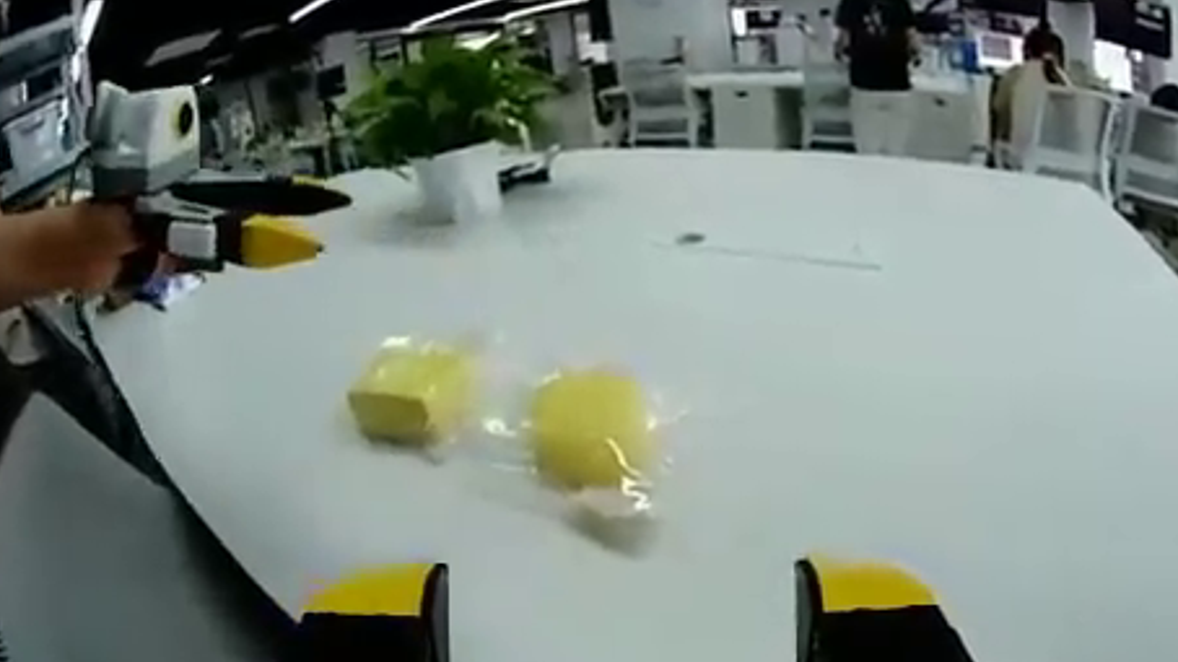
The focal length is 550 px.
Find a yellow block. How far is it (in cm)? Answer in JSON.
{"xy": [590, 419], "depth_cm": 33.0}
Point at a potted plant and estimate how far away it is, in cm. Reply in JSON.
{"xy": [439, 115], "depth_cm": 78.5}
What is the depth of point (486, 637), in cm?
23.9
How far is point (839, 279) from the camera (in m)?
0.543
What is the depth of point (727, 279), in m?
0.574
